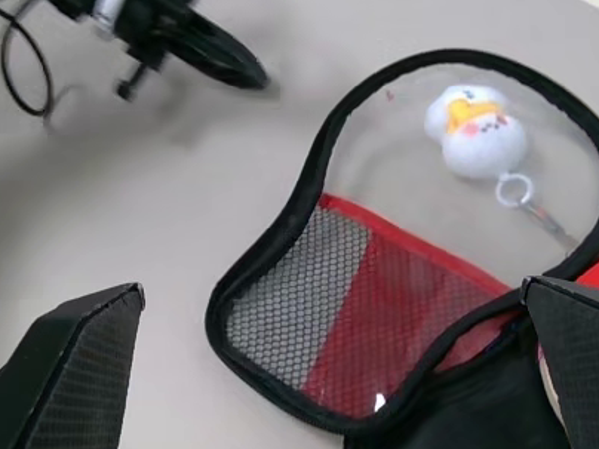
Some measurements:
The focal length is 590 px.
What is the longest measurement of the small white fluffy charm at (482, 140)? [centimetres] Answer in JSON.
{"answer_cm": 6.9}
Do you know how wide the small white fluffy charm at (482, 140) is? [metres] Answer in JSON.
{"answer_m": 0.044}
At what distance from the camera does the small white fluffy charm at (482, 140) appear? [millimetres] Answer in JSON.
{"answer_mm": 362}
